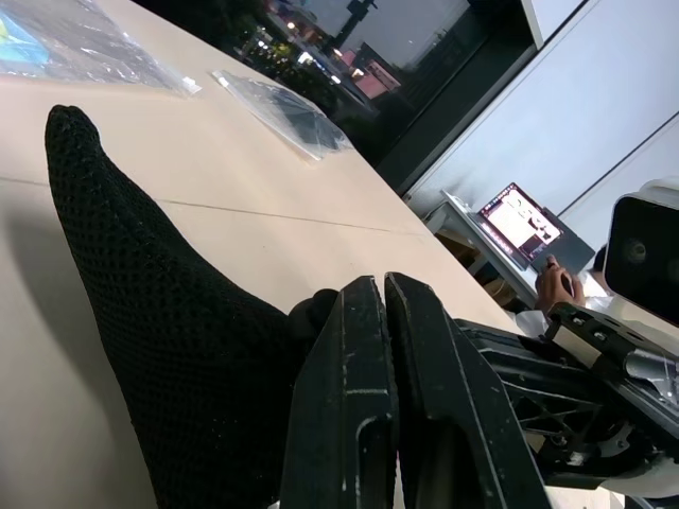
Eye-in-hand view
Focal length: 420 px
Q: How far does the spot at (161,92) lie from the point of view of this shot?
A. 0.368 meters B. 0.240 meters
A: A.
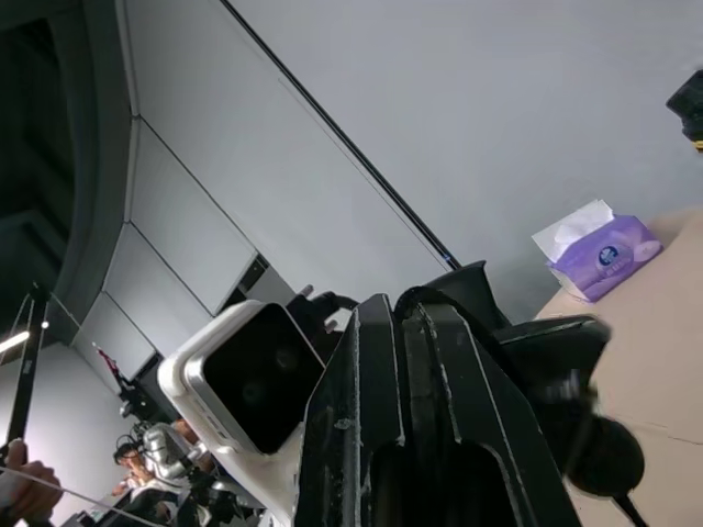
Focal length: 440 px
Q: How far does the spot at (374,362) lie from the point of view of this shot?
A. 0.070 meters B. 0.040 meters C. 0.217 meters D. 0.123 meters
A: A.
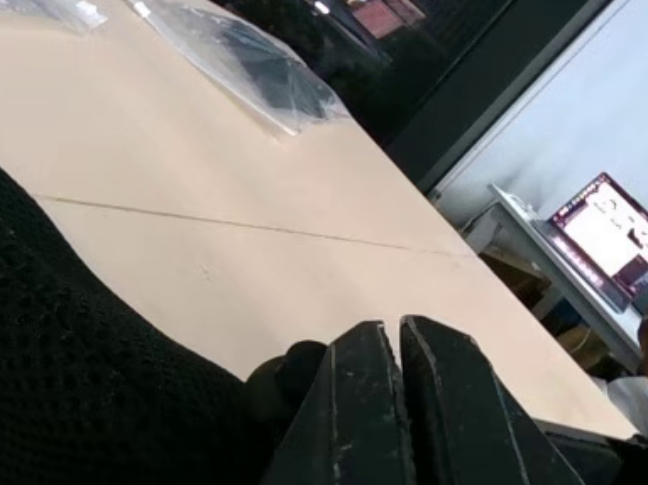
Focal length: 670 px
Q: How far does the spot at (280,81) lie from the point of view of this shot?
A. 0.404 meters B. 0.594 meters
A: B.
